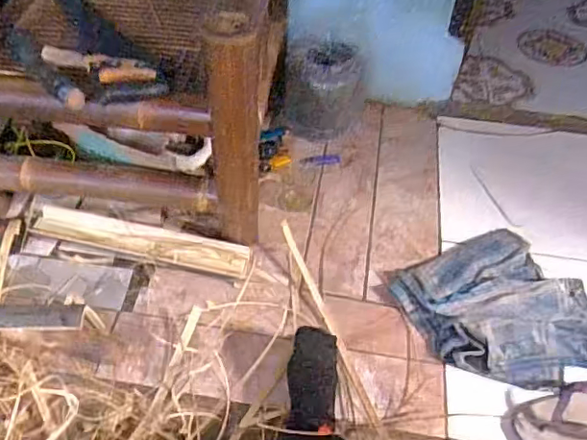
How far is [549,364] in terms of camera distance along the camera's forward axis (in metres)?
0.943

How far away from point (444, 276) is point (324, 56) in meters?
0.535

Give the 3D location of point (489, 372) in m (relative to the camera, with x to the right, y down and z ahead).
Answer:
(0.333, 0.259, 0.932)

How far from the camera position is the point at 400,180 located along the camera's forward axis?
3.980 ft

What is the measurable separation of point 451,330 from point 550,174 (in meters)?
0.502

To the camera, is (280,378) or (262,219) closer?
(280,378)

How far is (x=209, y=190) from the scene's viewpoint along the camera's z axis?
38.90 inches

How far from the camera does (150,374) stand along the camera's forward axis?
2.995 feet

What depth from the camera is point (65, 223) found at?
42.68 inches

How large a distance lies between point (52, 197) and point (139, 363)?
42.0cm

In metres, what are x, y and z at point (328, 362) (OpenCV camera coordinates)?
(0.056, 0.232, 0.875)

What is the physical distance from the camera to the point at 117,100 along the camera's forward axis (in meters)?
0.811

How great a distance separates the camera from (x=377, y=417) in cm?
88.3

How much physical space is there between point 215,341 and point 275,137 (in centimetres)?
53.4

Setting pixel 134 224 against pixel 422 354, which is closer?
pixel 422 354

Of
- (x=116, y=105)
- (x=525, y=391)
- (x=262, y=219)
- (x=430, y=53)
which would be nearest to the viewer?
(x=116, y=105)

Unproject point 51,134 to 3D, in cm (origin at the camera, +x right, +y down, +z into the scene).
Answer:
(-49.5, -17.4, 106.4)

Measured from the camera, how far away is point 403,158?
1.251 metres

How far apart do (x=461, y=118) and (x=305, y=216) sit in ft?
1.636

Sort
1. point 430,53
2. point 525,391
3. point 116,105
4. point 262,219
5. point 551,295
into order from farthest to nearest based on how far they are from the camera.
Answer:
point 430,53 > point 262,219 > point 551,295 > point 525,391 > point 116,105

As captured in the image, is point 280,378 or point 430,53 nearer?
point 280,378

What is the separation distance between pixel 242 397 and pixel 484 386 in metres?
0.408

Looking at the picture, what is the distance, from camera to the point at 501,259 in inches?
41.66
